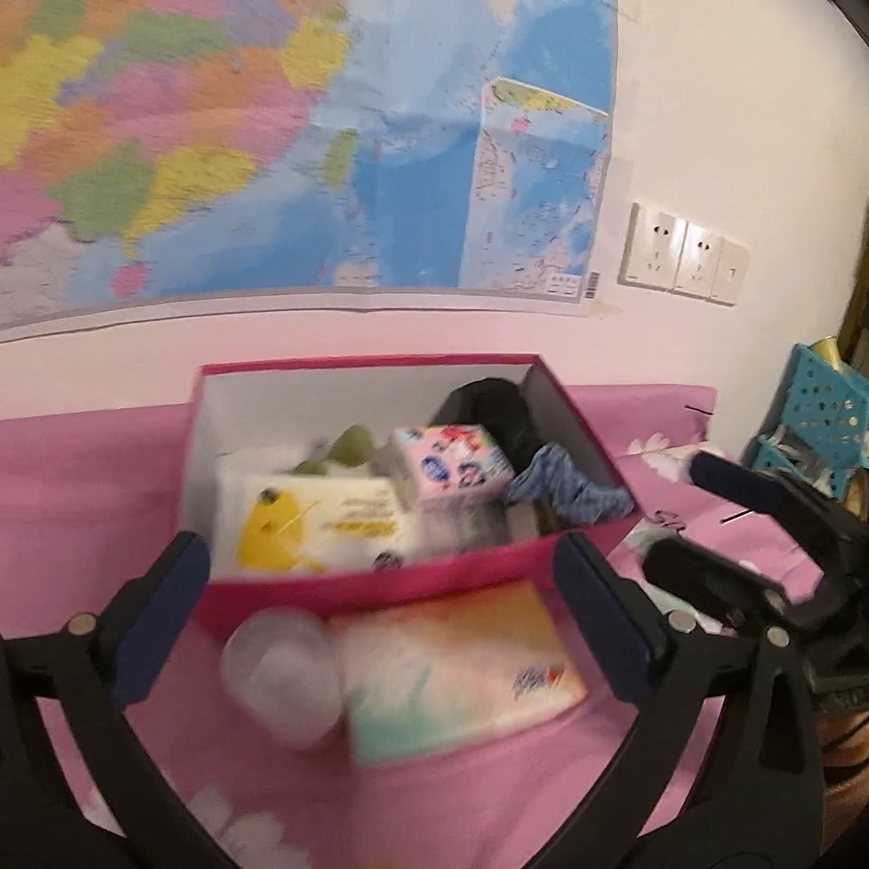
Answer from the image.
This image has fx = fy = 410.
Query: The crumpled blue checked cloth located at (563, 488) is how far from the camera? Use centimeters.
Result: About 21.9 centimeters from the camera.
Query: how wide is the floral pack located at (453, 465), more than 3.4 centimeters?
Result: yes
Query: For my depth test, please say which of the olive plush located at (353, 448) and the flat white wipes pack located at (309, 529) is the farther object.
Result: The olive plush, I'd say.
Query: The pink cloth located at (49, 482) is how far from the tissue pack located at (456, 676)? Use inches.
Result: Just about 15.1 inches.
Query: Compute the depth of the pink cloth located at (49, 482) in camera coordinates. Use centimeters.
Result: It's roughly 29.9 centimeters from the lens.
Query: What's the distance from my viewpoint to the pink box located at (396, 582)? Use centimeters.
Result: Estimated at 19.2 centimeters.
